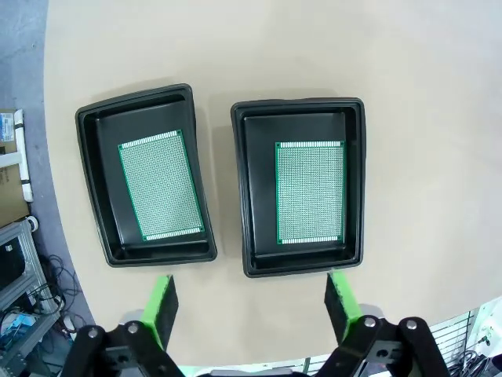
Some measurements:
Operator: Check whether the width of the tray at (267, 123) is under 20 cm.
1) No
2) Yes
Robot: 2
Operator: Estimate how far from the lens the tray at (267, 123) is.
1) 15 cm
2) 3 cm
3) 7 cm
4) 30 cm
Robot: 4
